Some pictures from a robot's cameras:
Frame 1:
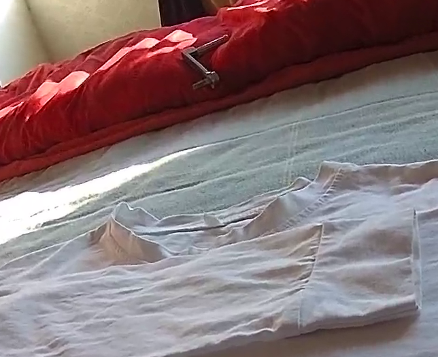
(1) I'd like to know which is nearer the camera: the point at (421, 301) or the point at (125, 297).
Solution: The point at (421, 301)
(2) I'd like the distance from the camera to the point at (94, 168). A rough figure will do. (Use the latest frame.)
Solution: 27 inches
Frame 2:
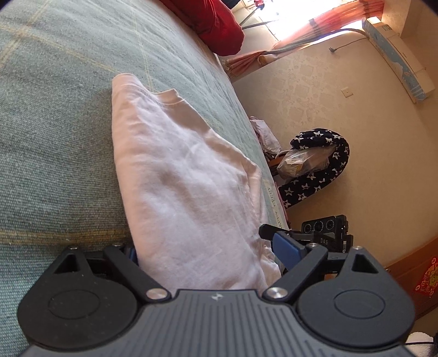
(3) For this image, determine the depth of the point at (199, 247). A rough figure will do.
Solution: 6 inches
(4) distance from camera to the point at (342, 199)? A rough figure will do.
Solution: 54 inches
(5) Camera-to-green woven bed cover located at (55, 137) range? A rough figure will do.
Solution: 4 inches
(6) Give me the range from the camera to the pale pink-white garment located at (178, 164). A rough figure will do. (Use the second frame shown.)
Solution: 6 inches
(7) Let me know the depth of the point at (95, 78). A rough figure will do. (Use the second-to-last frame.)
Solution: 32 inches
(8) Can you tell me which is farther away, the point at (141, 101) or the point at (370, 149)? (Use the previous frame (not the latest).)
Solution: The point at (141, 101)
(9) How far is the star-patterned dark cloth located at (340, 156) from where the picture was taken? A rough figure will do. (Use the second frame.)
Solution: 42 inches
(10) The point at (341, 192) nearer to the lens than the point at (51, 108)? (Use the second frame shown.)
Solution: No
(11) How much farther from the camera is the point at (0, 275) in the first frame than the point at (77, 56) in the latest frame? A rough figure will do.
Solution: 12 inches
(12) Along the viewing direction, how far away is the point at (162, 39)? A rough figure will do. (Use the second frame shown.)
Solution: 12 inches
